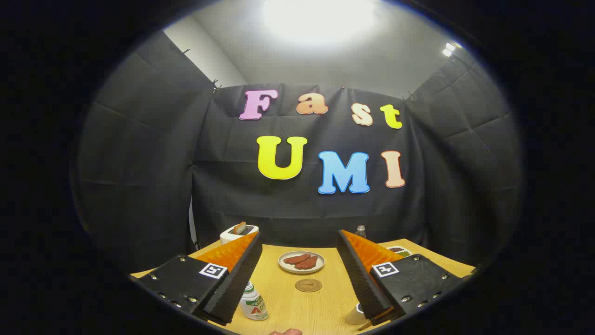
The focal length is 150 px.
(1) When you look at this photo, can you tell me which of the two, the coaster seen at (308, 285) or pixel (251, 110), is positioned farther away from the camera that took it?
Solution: pixel (251, 110)
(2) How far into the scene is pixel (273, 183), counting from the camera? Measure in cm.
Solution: 87.6
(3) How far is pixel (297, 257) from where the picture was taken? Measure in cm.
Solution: 58.9
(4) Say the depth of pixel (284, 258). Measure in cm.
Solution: 58.7
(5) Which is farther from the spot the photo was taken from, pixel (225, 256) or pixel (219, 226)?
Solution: pixel (219, 226)
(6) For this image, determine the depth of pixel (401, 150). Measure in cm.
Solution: 98.7
